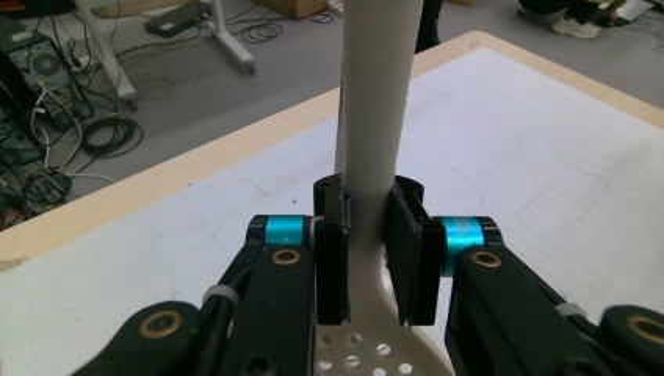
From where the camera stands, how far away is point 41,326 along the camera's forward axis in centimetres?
27.9

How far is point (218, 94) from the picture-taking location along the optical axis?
1.580m

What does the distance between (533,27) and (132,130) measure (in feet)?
8.350

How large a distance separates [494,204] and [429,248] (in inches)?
14.09

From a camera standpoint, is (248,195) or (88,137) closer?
(248,195)

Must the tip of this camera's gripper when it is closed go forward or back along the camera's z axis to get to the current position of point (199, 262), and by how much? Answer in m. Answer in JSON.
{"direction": "forward", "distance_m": 0.212}

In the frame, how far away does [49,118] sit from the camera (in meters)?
1.278

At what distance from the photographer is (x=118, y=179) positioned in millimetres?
1220

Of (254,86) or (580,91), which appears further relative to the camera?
(254,86)

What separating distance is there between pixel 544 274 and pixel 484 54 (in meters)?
0.464

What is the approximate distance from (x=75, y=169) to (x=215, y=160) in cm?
114.1

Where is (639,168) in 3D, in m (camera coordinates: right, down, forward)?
(0.410, -0.026, 0.450)

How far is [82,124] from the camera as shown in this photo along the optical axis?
136.3 centimetres

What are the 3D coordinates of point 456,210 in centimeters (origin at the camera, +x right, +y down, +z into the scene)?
(14.0, 2.6, 38.4)

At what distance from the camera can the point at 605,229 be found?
0.377 m

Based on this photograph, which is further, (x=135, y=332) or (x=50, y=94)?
(x=50, y=94)

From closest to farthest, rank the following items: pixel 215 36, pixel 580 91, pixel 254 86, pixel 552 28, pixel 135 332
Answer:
pixel 135 332 → pixel 580 91 → pixel 254 86 → pixel 215 36 → pixel 552 28

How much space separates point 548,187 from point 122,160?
1371 mm

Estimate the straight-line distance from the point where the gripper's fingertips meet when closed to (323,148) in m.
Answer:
0.333

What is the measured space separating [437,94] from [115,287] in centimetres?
49.2

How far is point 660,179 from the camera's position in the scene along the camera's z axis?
438 millimetres

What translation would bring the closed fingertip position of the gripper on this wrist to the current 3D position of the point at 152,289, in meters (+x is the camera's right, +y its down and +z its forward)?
(-0.172, 0.084, 0.192)

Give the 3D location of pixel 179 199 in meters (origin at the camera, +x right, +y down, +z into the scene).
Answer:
(-0.168, 0.013, 0.373)

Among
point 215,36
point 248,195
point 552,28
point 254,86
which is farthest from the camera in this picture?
point 552,28

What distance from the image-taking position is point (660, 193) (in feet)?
1.381

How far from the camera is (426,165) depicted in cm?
43.1

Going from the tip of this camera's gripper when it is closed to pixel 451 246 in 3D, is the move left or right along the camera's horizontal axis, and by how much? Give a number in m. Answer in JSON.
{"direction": "right", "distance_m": 0.018}
